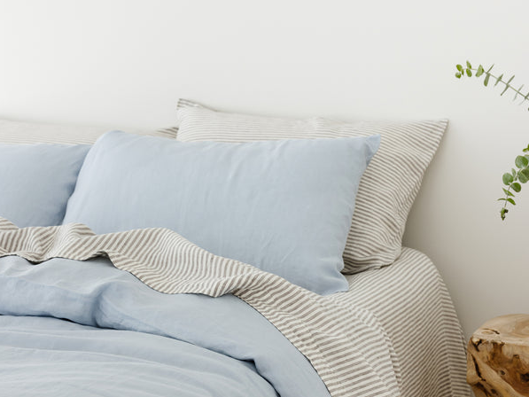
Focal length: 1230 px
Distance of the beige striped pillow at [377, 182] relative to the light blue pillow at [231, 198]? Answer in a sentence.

The estimated distance from the beige striped pillow at [377, 182] to the light blue pillow at [231, 198] is 0.40 m.

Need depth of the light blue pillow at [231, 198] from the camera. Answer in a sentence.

The camera sees the light blue pillow at [231, 198] at a depth of 2.77 m.

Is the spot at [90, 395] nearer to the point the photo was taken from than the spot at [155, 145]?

yes

